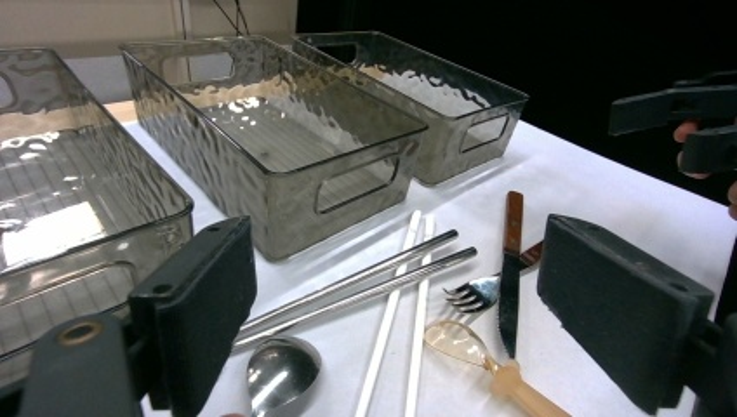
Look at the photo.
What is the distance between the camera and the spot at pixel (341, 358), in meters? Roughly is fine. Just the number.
0.22
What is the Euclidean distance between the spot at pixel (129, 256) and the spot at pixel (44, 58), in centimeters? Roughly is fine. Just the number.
26
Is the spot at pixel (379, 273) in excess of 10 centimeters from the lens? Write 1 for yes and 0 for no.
1
